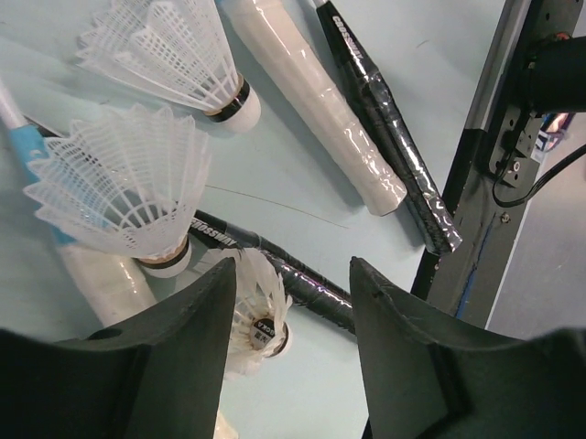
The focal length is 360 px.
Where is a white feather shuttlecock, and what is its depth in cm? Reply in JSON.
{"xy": [261, 334], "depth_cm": 18.7}
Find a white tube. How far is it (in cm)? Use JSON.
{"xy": [263, 25], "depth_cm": 17.0}
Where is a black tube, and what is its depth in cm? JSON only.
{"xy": [367, 91], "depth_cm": 22.2}
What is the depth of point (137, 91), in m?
0.167
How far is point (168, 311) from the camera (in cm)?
8.9
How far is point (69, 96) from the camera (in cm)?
15.5
